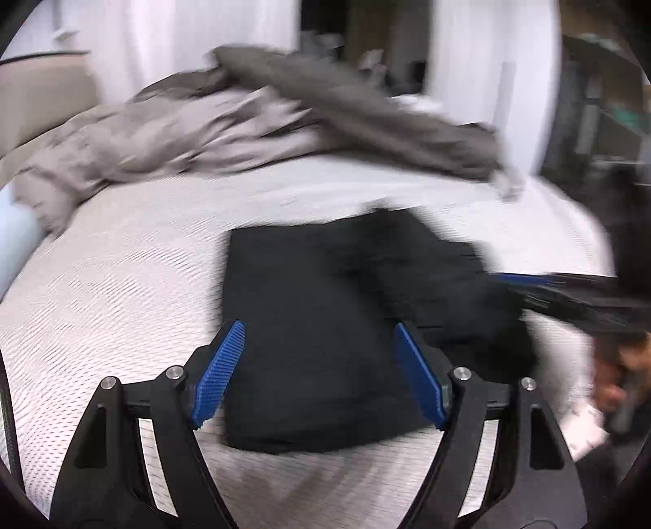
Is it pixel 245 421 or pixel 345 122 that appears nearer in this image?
pixel 245 421

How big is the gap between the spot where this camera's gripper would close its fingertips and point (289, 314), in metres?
0.142

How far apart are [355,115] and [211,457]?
72.5 cm

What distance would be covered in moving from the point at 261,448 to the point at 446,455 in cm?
19.9

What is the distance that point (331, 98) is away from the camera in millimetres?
574

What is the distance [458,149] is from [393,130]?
19.3cm

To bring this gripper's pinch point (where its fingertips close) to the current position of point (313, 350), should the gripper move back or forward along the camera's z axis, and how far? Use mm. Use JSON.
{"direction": "forward", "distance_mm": 106}

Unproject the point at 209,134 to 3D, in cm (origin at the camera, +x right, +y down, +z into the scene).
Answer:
(-29.1, -33.6, 56.1)

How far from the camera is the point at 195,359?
0.254ft

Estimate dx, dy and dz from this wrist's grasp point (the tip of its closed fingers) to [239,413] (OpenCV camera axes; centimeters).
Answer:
(-7.1, 10.2, 5.6)

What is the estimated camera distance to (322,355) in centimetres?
23.3

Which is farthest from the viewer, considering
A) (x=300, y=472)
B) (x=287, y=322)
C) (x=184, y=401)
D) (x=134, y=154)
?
(x=134, y=154)

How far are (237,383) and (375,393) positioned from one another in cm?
13.1

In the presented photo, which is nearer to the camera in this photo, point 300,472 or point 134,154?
point 300,472

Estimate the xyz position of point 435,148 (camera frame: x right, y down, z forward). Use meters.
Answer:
(0.311, -0.301, 0.571)

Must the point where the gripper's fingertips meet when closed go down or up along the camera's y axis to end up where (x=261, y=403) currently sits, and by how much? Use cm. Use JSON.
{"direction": "down", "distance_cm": 9.3}

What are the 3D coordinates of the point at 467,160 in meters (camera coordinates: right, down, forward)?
(0.414, -0.283, 0.572)

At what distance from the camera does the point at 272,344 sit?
0.782 feet

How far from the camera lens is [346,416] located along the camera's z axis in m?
0.195

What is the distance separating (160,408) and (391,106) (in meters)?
0.730

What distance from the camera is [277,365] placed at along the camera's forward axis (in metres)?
0.222

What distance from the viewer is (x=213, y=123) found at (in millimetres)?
557

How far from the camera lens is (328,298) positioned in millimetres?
282

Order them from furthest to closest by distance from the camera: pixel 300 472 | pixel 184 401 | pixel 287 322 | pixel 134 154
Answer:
pixel 134 154
pixel 287 322
pixel 300 472
pixel 184 401

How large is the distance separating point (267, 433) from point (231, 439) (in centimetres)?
3.6

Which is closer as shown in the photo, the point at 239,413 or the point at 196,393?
the point at 196,393

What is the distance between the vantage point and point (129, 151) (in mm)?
507
